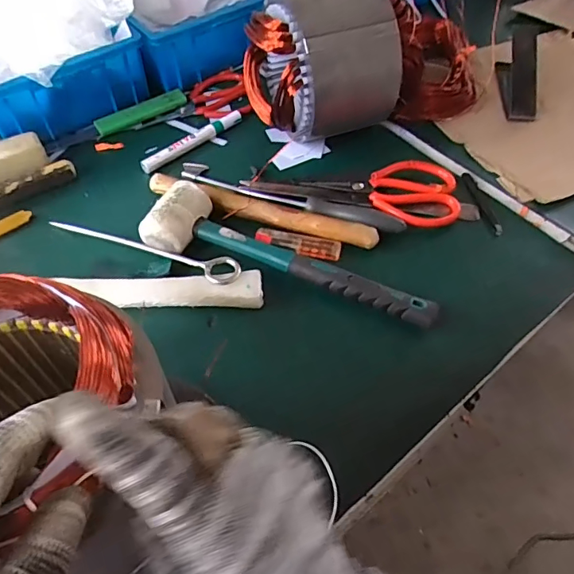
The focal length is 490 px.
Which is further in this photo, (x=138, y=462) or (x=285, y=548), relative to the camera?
(x=285, y=548)

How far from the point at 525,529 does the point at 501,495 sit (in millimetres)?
76

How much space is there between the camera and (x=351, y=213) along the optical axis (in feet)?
1.648

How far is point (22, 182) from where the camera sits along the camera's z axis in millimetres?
520

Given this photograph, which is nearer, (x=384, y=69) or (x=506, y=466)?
(x=384, y=69)

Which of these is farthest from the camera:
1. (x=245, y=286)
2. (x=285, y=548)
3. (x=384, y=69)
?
(x=384, y=69)

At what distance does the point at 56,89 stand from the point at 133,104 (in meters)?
0.096

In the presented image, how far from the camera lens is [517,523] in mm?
1031

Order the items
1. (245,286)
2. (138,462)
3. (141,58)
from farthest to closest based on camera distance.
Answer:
(141,58) > (245,286) > (138,462)

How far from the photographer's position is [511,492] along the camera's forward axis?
1.061 meters

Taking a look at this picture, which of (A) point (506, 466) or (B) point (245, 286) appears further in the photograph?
(A) point (506, 466)

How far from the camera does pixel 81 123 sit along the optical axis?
23.12 inches

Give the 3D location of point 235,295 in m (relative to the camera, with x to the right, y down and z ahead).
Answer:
(-0.046, 0.008, 0.438)

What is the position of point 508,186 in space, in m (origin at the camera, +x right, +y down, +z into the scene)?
(0.243, -0.110, 0.534)

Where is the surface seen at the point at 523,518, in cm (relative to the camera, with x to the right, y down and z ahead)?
(50.4, 49.4, 103.6)

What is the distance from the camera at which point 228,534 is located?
0.581ft

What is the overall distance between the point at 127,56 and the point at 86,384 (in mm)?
487

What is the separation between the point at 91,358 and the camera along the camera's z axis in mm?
224

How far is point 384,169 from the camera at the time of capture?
539 millimetres

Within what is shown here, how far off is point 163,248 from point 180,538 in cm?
32.0

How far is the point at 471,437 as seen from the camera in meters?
1.101

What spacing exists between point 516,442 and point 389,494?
0.318m

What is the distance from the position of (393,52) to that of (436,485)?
2.935 feet
